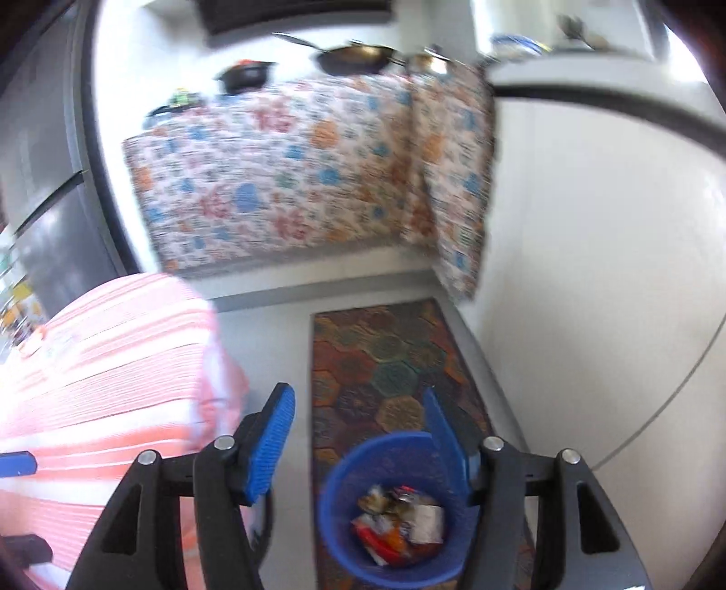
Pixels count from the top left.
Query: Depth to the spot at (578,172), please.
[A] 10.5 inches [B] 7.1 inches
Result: A
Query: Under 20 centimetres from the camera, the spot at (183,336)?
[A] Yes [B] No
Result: B
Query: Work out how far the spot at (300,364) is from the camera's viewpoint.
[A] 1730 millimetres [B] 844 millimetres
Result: B
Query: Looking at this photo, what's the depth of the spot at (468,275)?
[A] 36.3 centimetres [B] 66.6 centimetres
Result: B
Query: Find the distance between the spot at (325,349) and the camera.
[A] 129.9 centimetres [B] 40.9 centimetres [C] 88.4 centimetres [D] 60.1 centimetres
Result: C
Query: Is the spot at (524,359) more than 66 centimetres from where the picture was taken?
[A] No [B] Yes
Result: A
